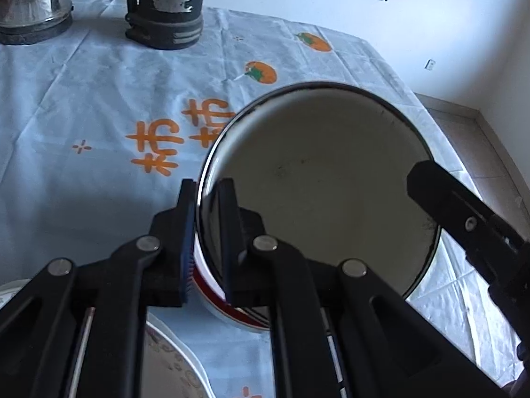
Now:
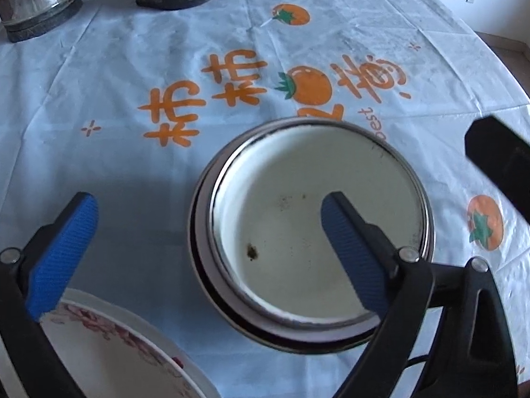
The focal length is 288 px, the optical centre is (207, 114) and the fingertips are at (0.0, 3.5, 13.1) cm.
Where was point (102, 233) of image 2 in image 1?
[91, 238]
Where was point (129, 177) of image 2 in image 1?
[116, 194]
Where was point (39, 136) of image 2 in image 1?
[31, 145]
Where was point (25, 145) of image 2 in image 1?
[17, 151]
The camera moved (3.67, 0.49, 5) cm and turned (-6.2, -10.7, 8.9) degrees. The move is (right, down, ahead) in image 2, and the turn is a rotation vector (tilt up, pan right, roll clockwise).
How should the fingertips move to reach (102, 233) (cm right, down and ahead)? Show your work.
Match in image 1: (91, 238)
Lens distortion: large, but it has little effect on this depth
With the camera's turn undone = (91, 238) rotated by (6.2, 10.7, -8.9) degrees = (169, 209)
Parallax in x = 169 - 102 = 67 px
Pixels from centre = 169 - 207 = -38 px
Depth = (focal length · move right - pixels from centre · move ahead) / parallax = (288 · 3.67 - (-38) · 5) / 67 = (1056.96 - (-190)) / 67 = 1246.96 / 67 = 18.6 cm
Right of the camera ≈ -7.7 cm
Down from the camera ≈ 8.6 cm
From the fingertips = (right, down, depth) - fingertips = (-7.7, 8.6, 18.6) - (0.0, 3.5, 13.1) = (-7.7, 5.1, 5.5) cm
Between the fingers? no
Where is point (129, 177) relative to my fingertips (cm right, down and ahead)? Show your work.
Match in image 1: (116, 194)
Lens distortion: small
With the camera's turn undone = (116, 194) rotated by (6.2, 10.7, -8.9) degrees = (184, 167)
Parallax in x = 184 - 129 = 55 px
Pixels from centre = 184 - 207 = -23 px
Depth = (focal length · move right - pixels from centre · move ahead) / parallax = (288 · 3.67 - (-23) · 5) / 55 = (1056.96 - (-115)) / 55 = 1171.96 / 55 = 21.3 cm
Right of the camera ≈ -6.0 cm
Down from the camera ≈ 4.9 cm
From the fingertips = (right, down, depth) - fingertips = (-6.0, 4.9, 21.3) - (0.0, 3.5, 13.1) = (-6.0, 1.4, 8.2) cm
Between the fingers? no
